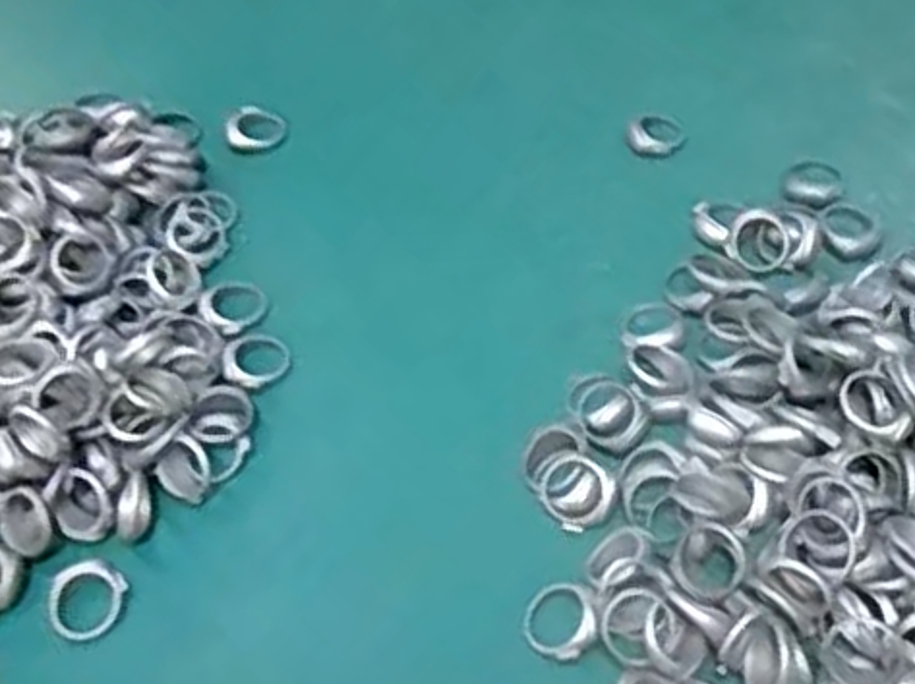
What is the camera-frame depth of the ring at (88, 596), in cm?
38.7
